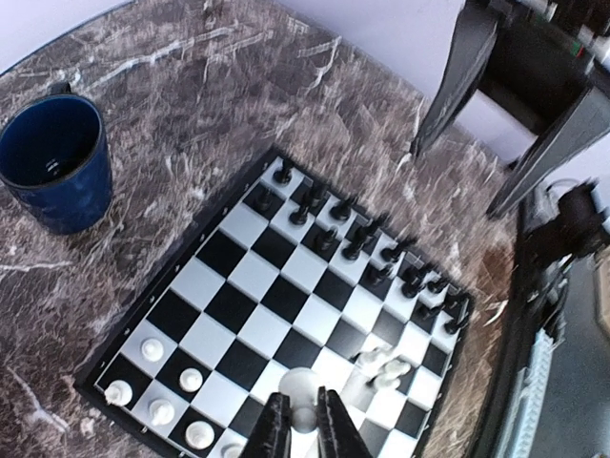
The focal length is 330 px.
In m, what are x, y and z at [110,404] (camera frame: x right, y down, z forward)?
(-0.132, 0.123, 0.183)

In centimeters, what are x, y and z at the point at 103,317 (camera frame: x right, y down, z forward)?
(-15.2, 6.8, 22.1)

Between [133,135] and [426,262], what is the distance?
1.070 feet

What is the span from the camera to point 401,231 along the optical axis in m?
0.35

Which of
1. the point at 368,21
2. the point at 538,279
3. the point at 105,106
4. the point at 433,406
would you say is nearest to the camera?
the point at 433,406

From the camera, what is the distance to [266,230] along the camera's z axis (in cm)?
28.1

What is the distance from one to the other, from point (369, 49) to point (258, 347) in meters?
0.56

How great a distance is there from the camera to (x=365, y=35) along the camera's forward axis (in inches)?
20.90

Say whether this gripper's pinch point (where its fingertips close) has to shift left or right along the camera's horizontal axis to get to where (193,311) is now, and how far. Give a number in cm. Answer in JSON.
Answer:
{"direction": "left", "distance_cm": 8.0}

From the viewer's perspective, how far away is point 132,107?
30.6cm

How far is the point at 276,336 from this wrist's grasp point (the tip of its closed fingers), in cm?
15.6

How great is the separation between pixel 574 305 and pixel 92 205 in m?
0.69

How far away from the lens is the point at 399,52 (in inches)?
20.65

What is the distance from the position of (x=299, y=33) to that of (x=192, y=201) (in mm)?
348

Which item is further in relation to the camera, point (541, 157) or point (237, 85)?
point (237, 85)

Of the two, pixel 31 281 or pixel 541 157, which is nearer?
pixel 541 157

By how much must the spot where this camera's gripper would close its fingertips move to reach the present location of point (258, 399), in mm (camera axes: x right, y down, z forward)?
(-31, 71, 127)

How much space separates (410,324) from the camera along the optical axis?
11.28 inches

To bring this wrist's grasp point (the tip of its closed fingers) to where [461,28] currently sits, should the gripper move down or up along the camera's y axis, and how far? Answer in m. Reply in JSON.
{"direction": "up", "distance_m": 0.145}

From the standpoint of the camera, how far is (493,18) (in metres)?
0.11

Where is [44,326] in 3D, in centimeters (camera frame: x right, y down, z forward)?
(-20.1, 7.7, 19.9)

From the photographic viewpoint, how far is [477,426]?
0.916ft

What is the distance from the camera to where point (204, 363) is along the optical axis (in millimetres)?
219

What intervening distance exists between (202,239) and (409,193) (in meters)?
0.25

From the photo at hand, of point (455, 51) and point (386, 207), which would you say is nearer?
point (455, 51)

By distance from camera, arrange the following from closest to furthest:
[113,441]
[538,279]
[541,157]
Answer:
[541,157] < [113,441] < [538,279]

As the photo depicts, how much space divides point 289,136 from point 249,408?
27.4 centimetres
